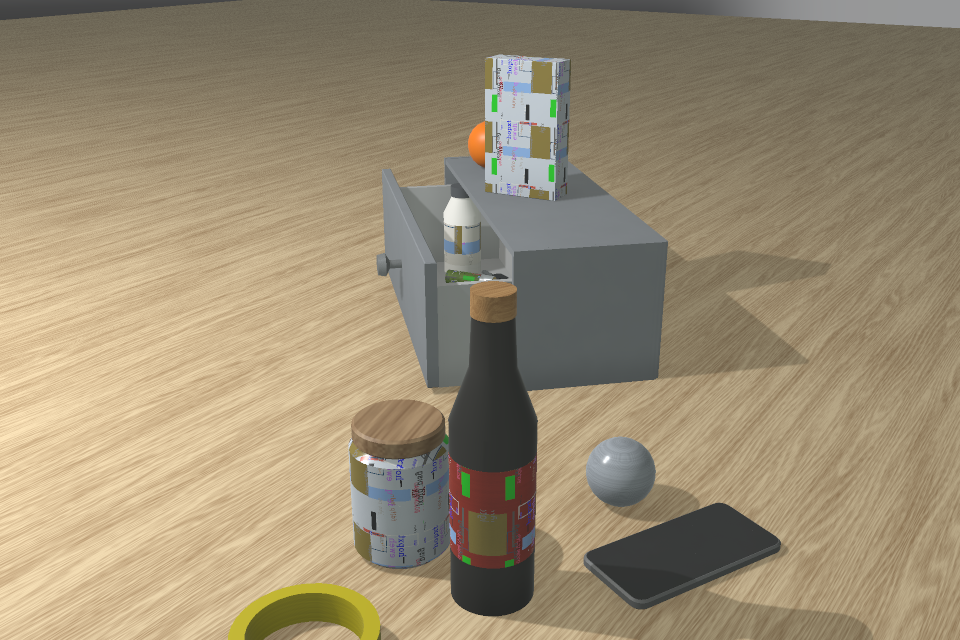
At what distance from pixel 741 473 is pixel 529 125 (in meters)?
0.463

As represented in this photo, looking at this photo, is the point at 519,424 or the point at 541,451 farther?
the point at 541,451

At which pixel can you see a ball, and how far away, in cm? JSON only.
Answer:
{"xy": [620, 471], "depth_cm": 78.1}

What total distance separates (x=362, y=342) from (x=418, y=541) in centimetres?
43.9

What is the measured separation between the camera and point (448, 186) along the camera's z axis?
1326 millimetres

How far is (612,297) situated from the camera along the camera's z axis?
39.00 inches

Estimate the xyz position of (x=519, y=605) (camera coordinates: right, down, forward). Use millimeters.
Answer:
(28, 199, 689)

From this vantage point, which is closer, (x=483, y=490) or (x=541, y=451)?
(x=483, y=490)

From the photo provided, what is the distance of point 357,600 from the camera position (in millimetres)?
663

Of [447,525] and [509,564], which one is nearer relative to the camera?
[509,564]

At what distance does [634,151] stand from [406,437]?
4.845 ft

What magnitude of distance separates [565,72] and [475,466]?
0.585 meters

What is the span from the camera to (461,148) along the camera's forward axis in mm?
2087

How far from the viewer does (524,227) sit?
1028 millimetres

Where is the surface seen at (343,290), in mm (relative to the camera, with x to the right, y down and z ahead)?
(-178, -39, 1287)

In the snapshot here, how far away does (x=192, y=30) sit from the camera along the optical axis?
14.231 feet

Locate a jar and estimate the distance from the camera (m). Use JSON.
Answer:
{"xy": [399, 483], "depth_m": 0.700}

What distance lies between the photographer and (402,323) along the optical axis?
1.182m

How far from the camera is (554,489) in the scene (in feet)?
2.745
